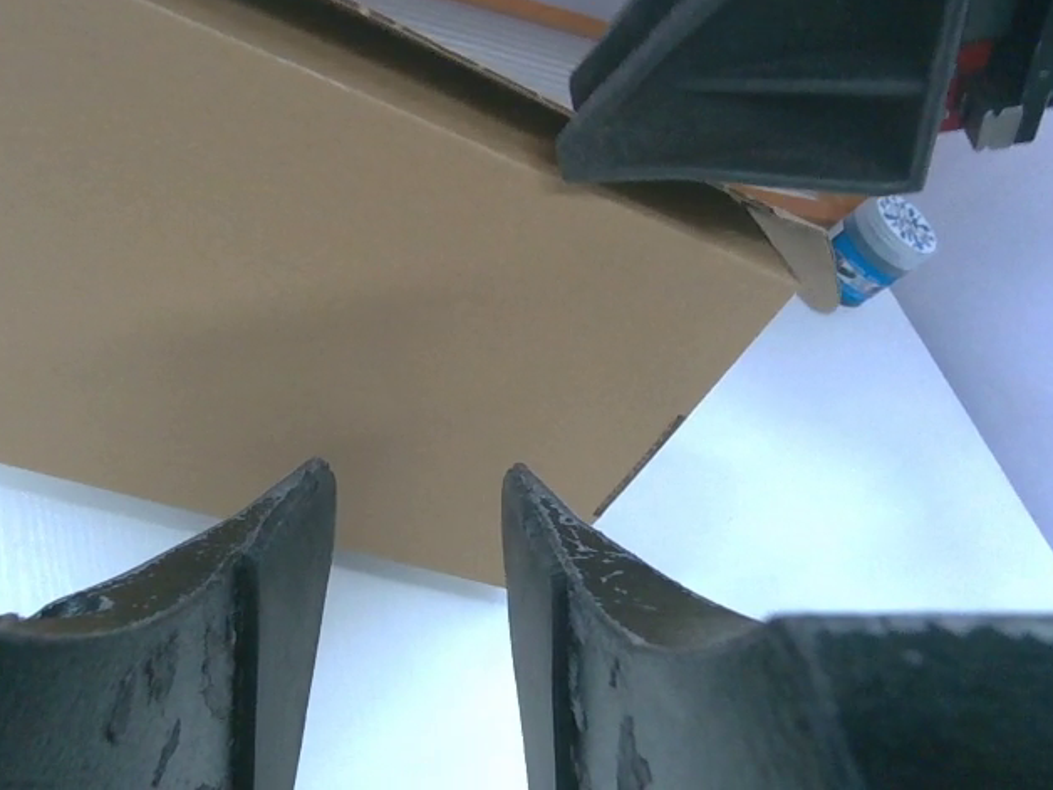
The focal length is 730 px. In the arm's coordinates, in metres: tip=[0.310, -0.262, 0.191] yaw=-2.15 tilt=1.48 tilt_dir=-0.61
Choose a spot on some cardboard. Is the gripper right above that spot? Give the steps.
Cardboard: at (252, 260)
Where the gripper would land: (252, 659)
Gap right in the image: about -0.040 m
Gap up in the image: about 0.068 m
Image right, in the arm's axes = (cos(yaw), sin(yaw)) = (cos(-2.15), sin(-2.15)) = (-0.547, -0.837)
Image up, in the arm's axes = (-sin(yaw), cos(yaw)) = (0.837, -0.547)
Move = gap right * image right + gap up * image up = -0.040 * (-0.547, -0.837) + 0.068 * (0.837, -0.547) = (0.079, -0.004) m
Goal = tip + move = (0.310, -0.262) + (0.079, -0.004) = (0.389, -0.266) m
Distance to move = sqrt(0.079^2 + (-0.004)^2) = 0.079 m
Lined up (within 0.02 m)? 0.079 >= 0.02, so no
